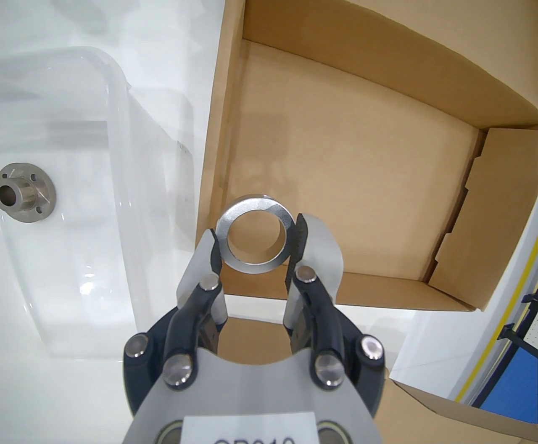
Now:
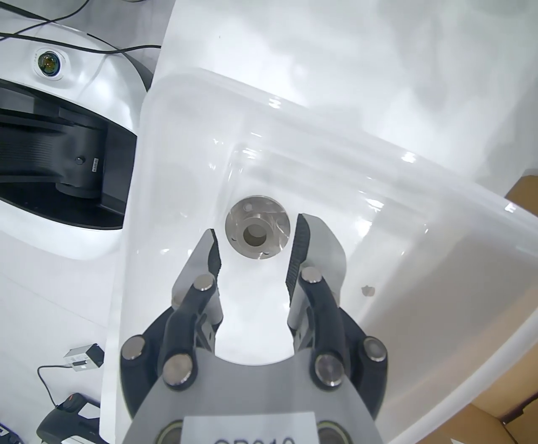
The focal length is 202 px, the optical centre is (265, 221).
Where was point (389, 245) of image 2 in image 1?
[153, 161]
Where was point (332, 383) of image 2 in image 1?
on the gripper
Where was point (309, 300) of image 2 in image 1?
on the gripper
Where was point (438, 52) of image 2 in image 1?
out of view
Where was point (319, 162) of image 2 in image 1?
[54, 116]
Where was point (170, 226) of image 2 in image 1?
out of view
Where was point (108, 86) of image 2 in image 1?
out of view
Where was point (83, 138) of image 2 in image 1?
out of view
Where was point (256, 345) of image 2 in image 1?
[109, 311]
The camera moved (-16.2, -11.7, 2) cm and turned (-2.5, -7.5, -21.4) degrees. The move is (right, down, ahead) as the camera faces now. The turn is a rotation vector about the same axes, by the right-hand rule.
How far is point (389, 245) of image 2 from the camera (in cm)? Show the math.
In image 1: (153, 161)
Lens distortion: small
Corrected for the turn = (153, 161) rotated by (2.5, 7.5, 21.4) degrees = (213, 124)
Shift in x = 213 - 389 = -176 px
Pixels from centre = 213 - 265 = -52 px
Depth = (focal length * move right - pixels from centre * move ahead) / shift = (202 * (-16.2) - (-52) * 2) / (-176) = (-3272.4 - (-104)) / (-176) = -3168.4 / (-176) = 18.0 cm
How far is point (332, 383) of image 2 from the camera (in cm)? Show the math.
In image 1: it moves with the camera, so can't triangulate
Depth by eye ≈ 5.1 cm
